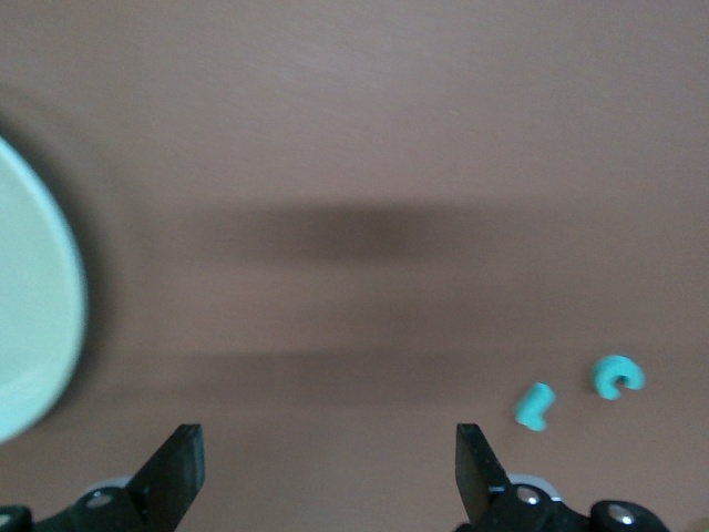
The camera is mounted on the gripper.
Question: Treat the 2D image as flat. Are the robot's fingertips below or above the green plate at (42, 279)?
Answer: The robot's fingertips appear below the green plate at (42, 279) in the 2D image.

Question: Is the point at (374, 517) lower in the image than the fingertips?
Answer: Yes.

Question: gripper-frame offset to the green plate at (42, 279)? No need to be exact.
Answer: It's 6 inches left, 2 inches up and 2 inches forward.

